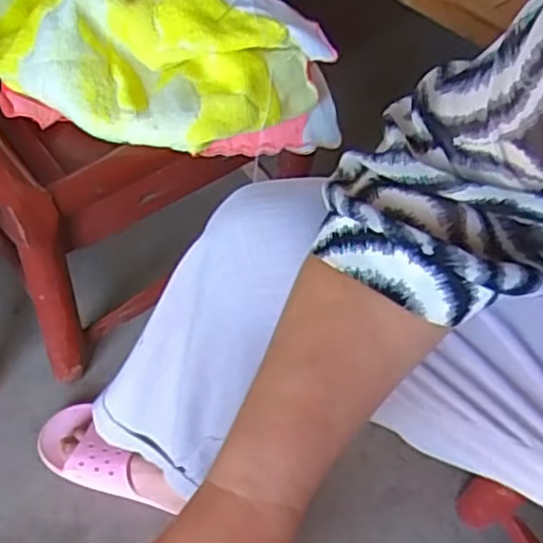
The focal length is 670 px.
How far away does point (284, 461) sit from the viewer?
0.869 feet

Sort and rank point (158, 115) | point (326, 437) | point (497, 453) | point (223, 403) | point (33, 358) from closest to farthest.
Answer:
point (326, 437) < point (497, 453) < point (223, 403) < point (158, 115) < point (33, 358)

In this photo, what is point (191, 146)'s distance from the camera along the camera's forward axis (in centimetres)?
63.1

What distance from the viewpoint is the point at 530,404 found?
0.401 meters

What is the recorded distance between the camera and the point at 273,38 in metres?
0.647

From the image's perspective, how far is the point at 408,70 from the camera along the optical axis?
3.658ft

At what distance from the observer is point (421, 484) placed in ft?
2.576

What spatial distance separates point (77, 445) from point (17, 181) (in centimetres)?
30.3

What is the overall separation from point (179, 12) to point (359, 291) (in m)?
0.429

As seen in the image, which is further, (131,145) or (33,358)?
(33,358)

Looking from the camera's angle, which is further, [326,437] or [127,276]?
[127,276]

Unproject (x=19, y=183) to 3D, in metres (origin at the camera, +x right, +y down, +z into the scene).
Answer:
(-0.232, -0.082, 0.594)

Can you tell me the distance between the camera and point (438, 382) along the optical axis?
394mm

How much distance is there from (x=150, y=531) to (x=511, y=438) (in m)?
0.458

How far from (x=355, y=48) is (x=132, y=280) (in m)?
0.501

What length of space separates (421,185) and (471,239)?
35 millimetres

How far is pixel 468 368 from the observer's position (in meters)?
0.394

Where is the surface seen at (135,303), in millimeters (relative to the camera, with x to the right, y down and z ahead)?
(-166, 39, 804)

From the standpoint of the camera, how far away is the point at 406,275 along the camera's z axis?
306 millimetres

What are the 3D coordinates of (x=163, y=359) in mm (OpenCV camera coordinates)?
(-84, 68, 512)

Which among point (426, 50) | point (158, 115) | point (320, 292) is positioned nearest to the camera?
point (320, 292)

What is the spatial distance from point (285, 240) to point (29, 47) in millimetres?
407

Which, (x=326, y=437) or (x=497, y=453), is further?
(x=497, y=453)
